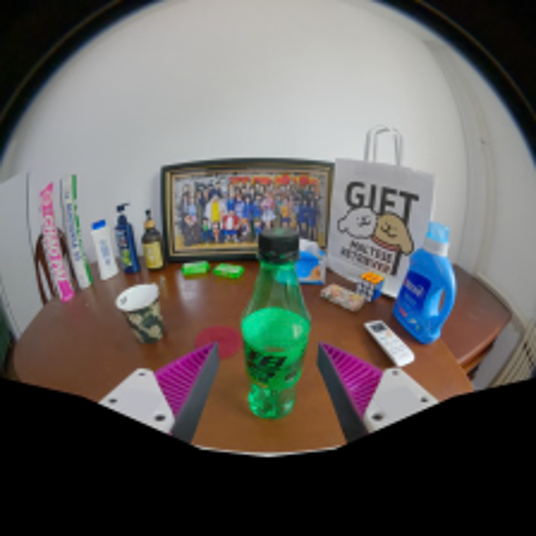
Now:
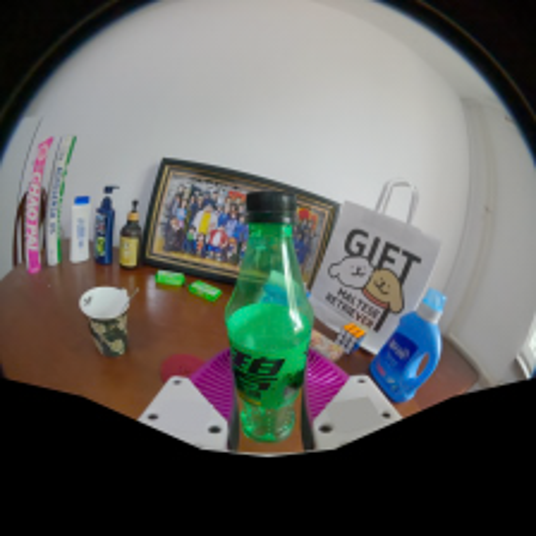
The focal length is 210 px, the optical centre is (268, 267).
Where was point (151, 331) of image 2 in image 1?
[185, 314]
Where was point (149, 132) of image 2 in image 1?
[142, 148]
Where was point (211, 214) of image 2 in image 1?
[219, 202]
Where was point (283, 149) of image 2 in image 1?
[268, 127]
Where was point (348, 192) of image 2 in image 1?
[338, 149]
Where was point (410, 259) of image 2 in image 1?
[408, 199]
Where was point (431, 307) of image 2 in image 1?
[436, 240]
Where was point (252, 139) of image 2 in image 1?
[237, 127]
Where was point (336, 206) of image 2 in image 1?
[332, 166]
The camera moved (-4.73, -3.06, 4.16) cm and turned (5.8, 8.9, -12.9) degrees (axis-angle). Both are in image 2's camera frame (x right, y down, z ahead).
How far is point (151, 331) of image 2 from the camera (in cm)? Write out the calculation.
In image 1: (185, 314)
Lens distortion: too large to triangulate
Depth by eye ≈ 35.7 cm
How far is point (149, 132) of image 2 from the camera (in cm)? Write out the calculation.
In image 1: (142, 148)
Lens distortion: too large to triangulate
Depth by eye ≈ 53.6 cm
